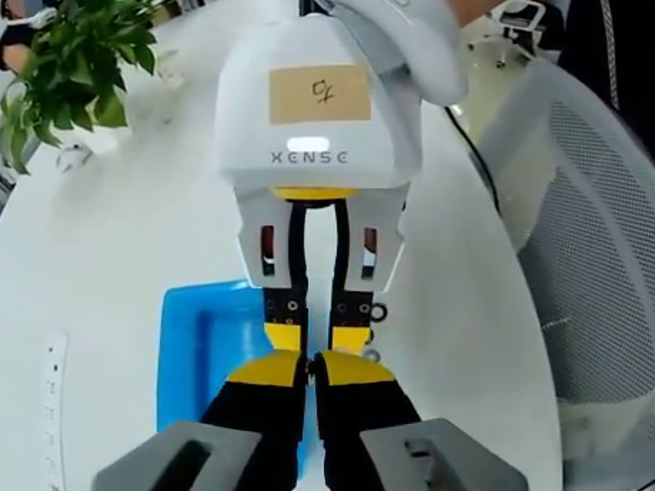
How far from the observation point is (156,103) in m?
0.550

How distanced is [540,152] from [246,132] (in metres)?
0.335

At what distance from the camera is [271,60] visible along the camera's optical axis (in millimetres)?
67

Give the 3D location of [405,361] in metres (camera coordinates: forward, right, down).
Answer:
(0.244, 0.069, 0.103)

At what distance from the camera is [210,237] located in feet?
1.116

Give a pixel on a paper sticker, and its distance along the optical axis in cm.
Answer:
(317, 94), 6.7 cm

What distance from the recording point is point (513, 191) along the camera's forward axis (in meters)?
0.315

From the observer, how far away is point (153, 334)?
28.6cm

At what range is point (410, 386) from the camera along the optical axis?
0.765 feet

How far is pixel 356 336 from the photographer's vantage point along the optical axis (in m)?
0.162

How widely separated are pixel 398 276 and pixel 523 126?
0.222 metres

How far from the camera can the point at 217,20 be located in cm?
84.0

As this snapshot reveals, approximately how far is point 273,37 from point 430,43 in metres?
0.043

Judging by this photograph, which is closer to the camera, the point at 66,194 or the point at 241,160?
the point at 241,160

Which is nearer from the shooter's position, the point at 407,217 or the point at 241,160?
the point at 241,160

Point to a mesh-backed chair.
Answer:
(617, 273)

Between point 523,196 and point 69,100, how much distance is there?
67.4cm

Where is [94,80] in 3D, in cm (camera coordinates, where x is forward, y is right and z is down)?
(28.6, -33.4, -22.9)

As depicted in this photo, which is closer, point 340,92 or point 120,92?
point 340,92
